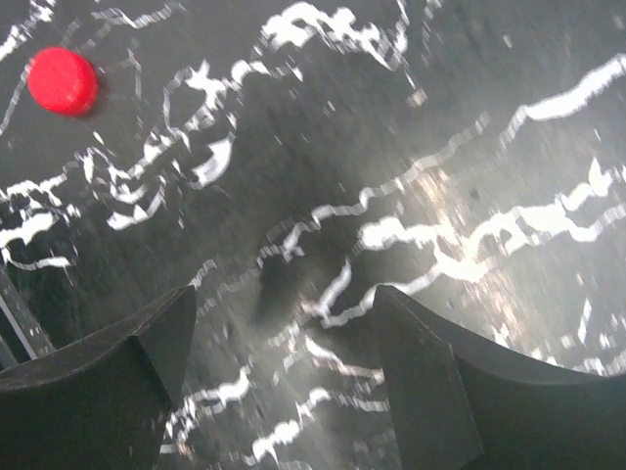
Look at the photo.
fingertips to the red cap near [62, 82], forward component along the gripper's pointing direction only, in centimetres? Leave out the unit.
11.7

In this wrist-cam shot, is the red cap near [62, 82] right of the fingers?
No

